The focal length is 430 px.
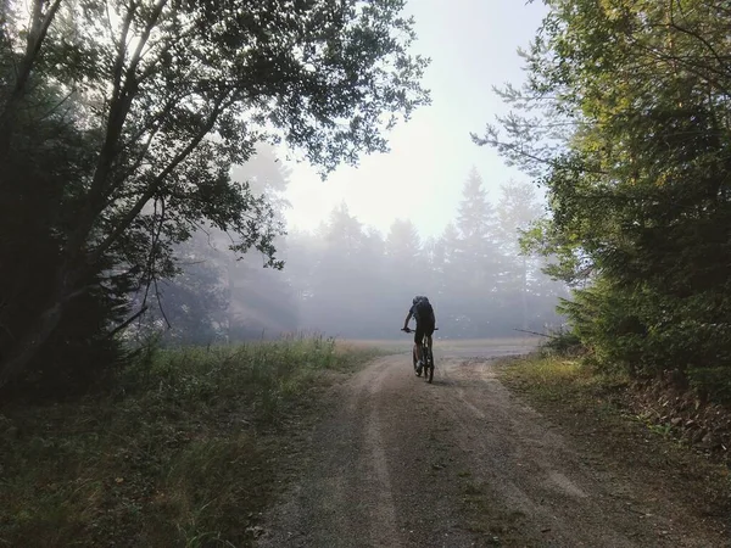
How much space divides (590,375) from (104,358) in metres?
10.5

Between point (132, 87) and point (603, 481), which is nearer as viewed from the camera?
point (603, 481)

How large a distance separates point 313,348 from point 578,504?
37.3ft

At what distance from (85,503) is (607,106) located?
9.17 meters

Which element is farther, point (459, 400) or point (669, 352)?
point (459, 400)

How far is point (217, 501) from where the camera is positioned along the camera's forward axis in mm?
4762

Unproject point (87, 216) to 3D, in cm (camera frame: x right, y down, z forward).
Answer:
(-509, -106, 782)

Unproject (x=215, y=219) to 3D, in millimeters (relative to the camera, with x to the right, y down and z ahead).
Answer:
(-3631, -1308, 10312)

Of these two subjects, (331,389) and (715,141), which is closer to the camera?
(715,141)

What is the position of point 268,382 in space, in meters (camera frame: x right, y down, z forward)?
(-2.25, 2.53, 9.91)

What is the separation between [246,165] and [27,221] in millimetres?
51348

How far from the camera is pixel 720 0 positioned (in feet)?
19.2

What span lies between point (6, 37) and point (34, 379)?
21.9 feet

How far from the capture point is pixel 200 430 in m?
6.98

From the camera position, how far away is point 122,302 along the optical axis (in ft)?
29.3

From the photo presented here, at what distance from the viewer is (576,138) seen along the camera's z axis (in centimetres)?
1240

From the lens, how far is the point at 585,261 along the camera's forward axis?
35.9ft

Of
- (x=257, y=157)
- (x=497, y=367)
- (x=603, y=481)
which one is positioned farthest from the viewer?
(x=257, y=157)

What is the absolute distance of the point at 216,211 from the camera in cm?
1031

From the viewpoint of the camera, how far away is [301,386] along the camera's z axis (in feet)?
33.3

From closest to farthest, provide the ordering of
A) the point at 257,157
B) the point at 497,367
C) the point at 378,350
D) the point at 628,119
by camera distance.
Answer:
the point at 628,119 < the point at 497,367 < the point at 378,350 < the point at 257,157

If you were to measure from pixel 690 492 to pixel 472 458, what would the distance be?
2.41 meters

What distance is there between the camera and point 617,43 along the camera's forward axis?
6.28 m
